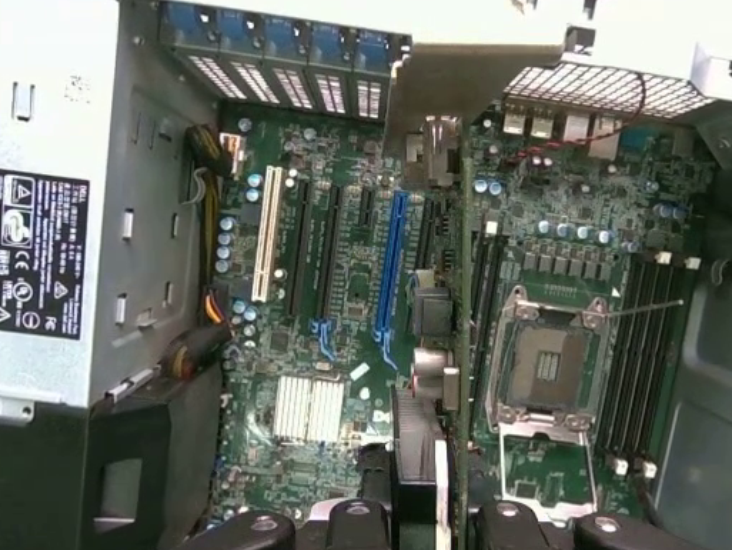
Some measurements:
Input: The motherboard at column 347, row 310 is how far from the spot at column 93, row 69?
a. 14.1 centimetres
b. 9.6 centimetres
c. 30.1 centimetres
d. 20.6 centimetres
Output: d.
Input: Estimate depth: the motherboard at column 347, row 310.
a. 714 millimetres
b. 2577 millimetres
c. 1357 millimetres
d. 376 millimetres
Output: d.
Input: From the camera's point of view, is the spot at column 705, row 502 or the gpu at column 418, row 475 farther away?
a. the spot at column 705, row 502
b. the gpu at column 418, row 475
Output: a.
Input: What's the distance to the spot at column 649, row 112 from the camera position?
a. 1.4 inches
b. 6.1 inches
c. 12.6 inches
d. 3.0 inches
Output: c.
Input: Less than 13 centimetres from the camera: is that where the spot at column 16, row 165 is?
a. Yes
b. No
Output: b.
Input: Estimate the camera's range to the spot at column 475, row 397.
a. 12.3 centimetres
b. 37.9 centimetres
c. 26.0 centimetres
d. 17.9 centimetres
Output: b.
